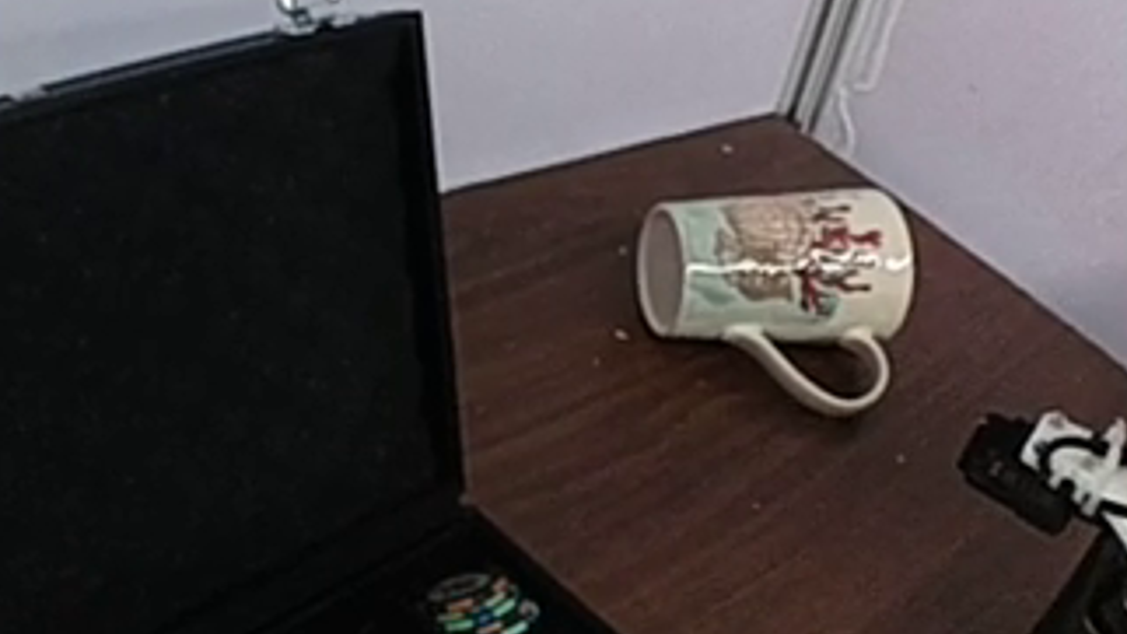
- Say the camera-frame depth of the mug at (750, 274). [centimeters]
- Around 61.7 centimeters.
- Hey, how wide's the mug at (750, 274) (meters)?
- Around 0.099 meters.
